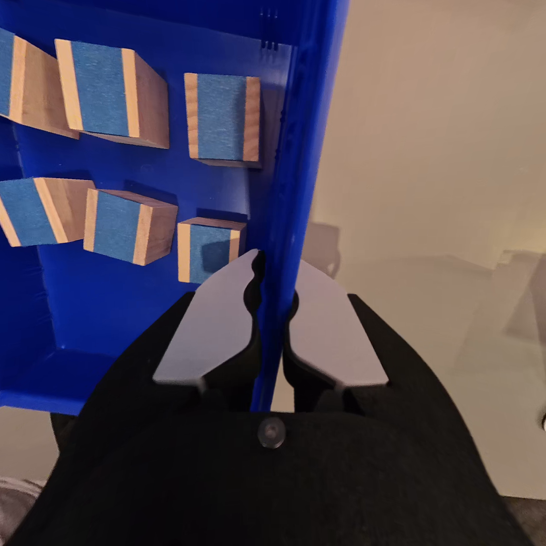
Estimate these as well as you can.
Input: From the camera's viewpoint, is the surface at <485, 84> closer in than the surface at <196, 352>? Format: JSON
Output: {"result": false}
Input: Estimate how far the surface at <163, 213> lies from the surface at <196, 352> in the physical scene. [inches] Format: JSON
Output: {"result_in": 4.6}
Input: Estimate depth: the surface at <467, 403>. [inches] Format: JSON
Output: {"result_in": 10.7}
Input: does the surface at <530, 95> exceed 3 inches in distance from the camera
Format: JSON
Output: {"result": true}
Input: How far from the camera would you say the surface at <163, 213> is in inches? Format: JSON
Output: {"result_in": 6.0}
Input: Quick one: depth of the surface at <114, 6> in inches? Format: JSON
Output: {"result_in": 5.2}
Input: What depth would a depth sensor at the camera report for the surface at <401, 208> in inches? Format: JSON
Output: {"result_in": 6.9}
